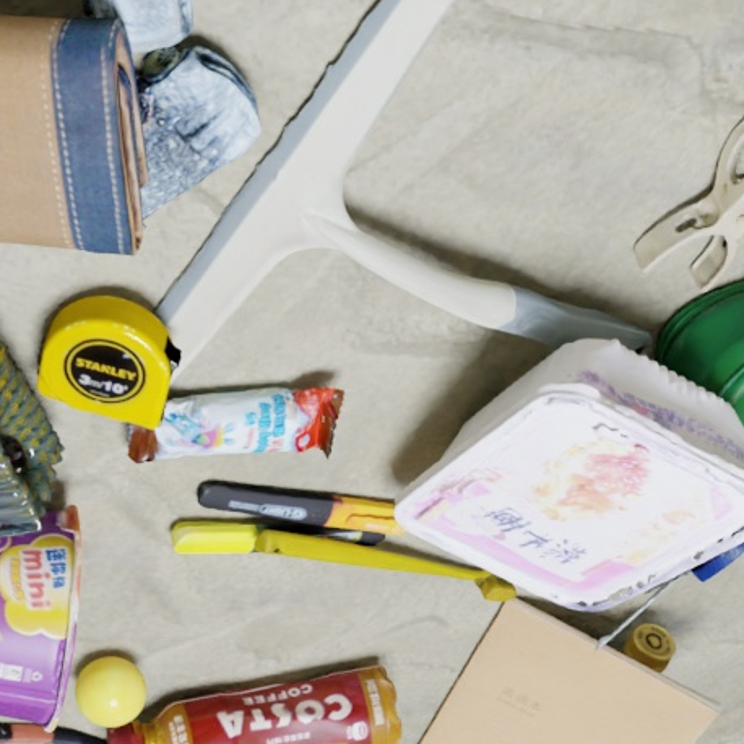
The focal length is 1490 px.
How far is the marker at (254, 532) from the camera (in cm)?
80.4
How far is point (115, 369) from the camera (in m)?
0.642
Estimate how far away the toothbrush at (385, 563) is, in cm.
83.7
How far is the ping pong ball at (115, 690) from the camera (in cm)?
85.0
